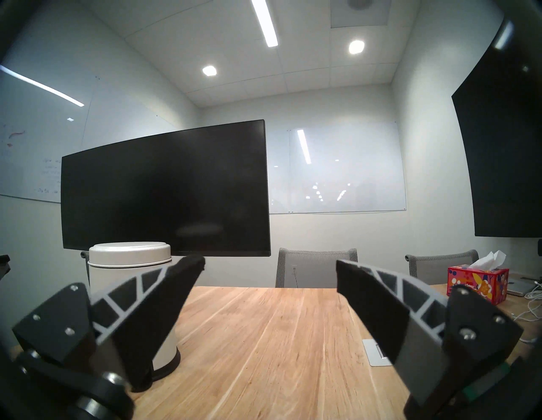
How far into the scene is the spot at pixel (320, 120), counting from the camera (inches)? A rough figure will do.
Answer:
114 inches
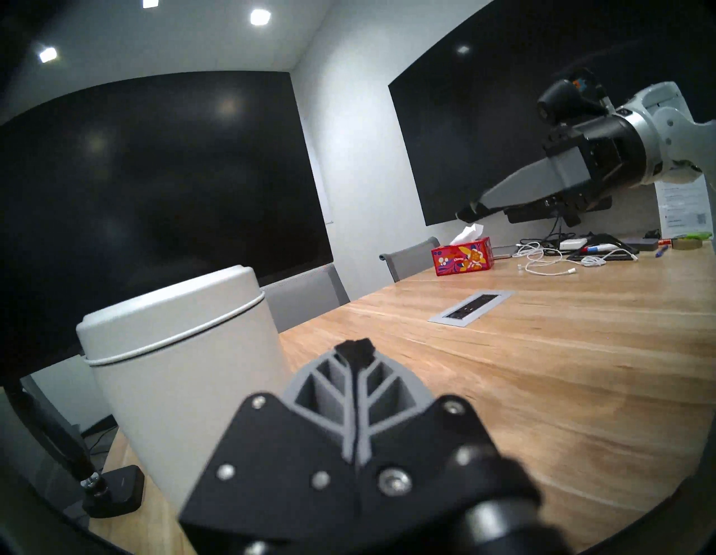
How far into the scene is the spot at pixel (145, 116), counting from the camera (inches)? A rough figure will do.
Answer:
13 inches
